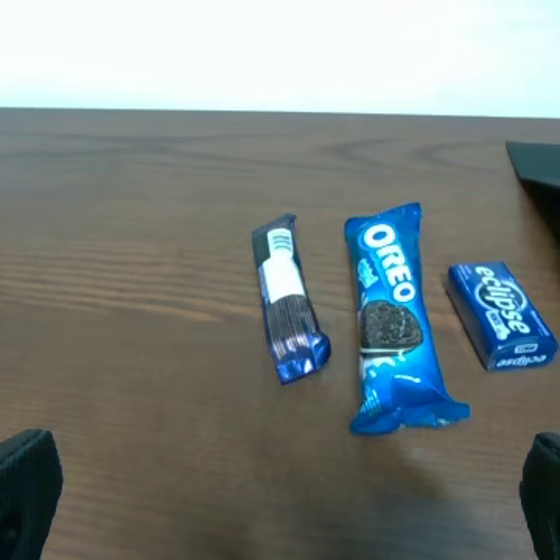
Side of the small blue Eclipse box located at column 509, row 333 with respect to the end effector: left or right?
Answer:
Right
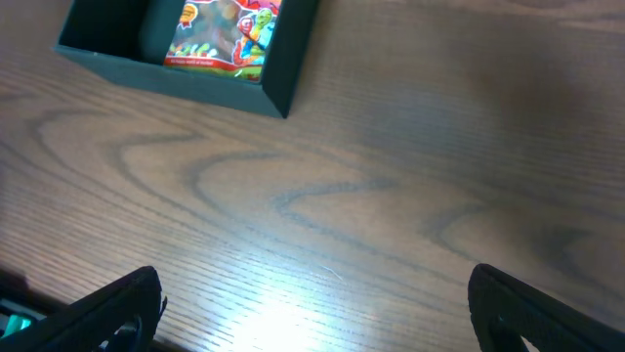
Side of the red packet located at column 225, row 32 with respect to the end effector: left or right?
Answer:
Left
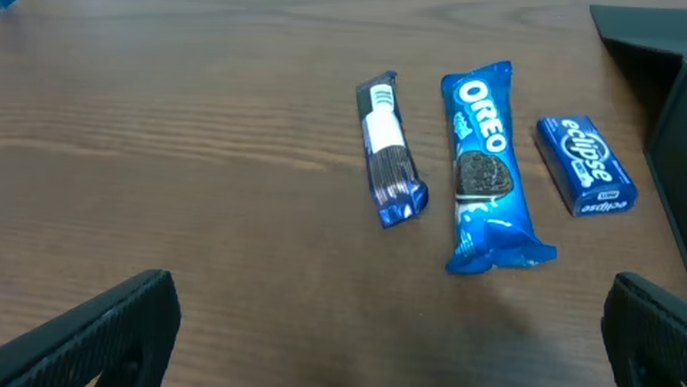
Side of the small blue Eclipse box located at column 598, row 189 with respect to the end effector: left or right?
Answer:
Right
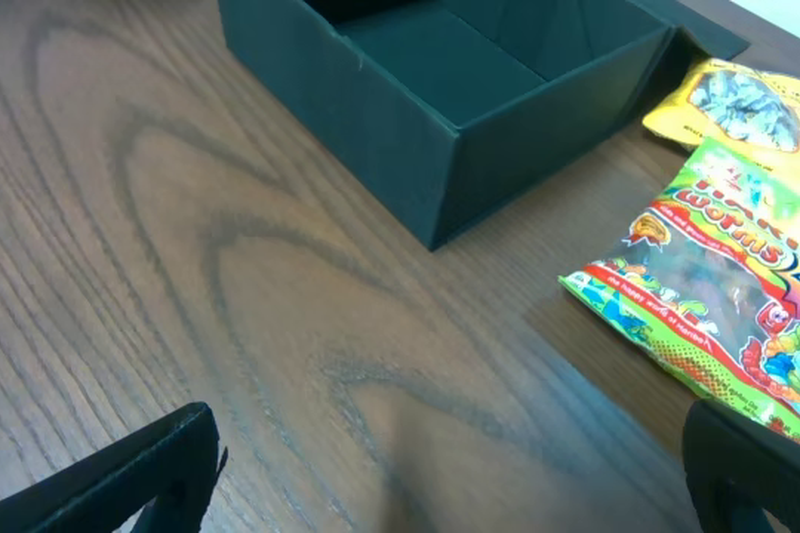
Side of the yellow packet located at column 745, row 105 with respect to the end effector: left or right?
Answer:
Right
